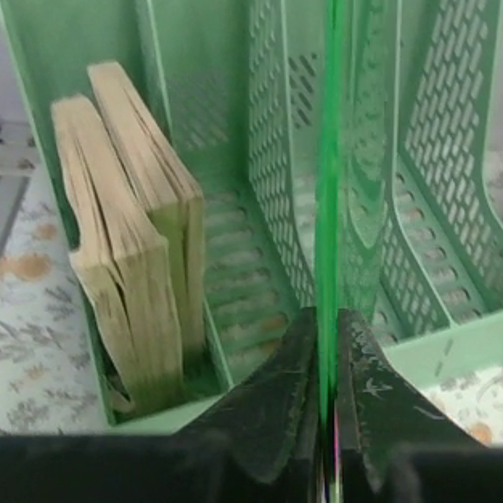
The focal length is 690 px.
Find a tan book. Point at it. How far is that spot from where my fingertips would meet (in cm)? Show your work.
Where the fingertips would meet: pixel (330, 324), depth ≈ 14.9 cm
Tan book: pixel (164, 185), depth ≈ 39.0 cm
Forward = object depth - fingertip depth = 39.0 - 14.9 = 24.1 cm
Right of the fingertips ≈ -9.7 cm
Down from the fingertips ≈ -4.8 cm
Distance = √(forward² + right² + down²) = √(24.1² + (-9.7)² + (-4.8)²) = 26.4 cm
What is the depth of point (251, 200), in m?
0.64
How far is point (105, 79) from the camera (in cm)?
44.0
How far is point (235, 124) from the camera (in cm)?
59.6
